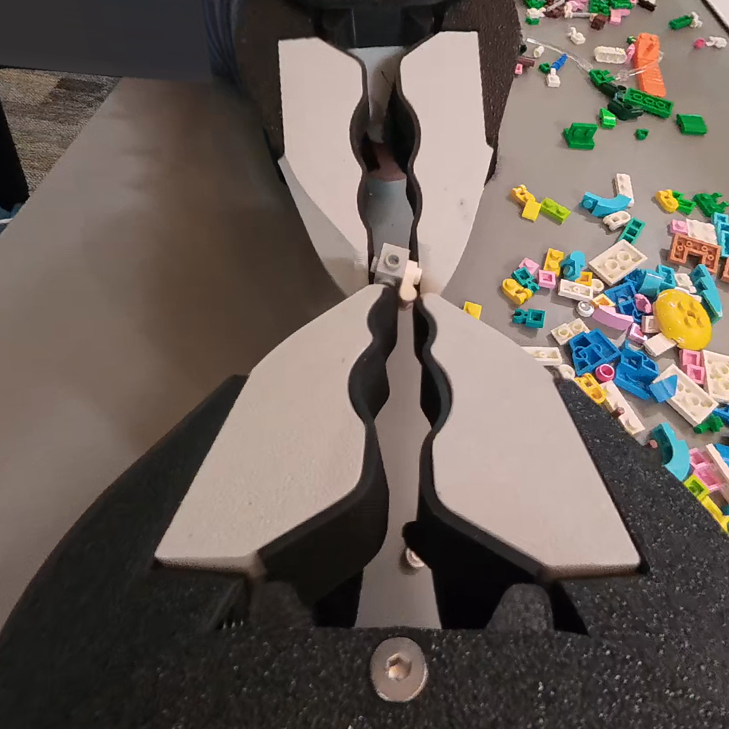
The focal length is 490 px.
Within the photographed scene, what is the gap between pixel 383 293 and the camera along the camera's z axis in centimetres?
12.0

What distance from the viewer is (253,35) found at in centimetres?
15.5

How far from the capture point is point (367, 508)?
0.238 feet

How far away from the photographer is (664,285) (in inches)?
8.84

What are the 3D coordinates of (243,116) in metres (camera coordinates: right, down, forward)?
(-0.070, -0.147, 0.285)

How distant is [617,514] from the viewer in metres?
0.07

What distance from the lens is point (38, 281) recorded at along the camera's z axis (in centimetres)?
22.1

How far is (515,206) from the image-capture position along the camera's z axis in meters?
0.26

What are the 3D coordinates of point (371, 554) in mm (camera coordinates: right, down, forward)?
(2, 29, 77)

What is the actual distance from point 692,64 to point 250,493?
1.496 ft

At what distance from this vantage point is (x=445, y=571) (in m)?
0.07

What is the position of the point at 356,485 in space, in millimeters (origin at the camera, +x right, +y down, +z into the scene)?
(-1, 18, 74)

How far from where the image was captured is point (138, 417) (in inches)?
7.58
